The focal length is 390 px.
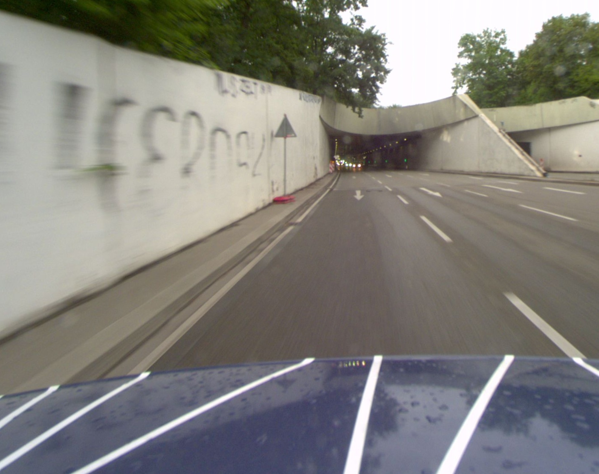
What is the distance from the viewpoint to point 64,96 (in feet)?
14.1

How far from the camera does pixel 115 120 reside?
5.07 metres

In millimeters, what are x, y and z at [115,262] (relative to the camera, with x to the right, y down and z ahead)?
(-2106, 246, 5314)

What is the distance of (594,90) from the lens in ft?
115

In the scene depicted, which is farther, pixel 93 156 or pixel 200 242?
pixel 200 242

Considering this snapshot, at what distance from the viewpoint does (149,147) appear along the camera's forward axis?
19.2 ft

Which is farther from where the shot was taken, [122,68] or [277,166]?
[277,166]

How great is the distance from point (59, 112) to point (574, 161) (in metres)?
44.4

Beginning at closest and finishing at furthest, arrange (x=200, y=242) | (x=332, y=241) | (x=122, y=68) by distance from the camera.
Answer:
1. (x=122, y=68)
2. (x=200, y=242)
3. (x=332, y=241)

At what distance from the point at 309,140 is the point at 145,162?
56.5 feet

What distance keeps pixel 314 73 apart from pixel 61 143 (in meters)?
41.1

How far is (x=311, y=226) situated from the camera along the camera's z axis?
33.7 ft

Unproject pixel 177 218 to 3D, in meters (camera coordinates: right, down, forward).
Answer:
(-1.87, -0.34, 6.77)

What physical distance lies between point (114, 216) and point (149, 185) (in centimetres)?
83

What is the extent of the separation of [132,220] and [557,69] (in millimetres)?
48234

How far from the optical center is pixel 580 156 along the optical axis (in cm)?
3433

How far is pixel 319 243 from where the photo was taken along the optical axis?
8.15m

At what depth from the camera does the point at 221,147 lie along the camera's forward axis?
27.7 feet

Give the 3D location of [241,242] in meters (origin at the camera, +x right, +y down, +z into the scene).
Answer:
(-1.04, 0.07, 8.01)

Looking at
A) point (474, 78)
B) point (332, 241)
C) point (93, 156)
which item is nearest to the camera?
point (93, 156)

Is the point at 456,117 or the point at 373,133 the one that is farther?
the point at 373,133

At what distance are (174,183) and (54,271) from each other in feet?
8.22

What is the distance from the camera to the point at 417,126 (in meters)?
44.7
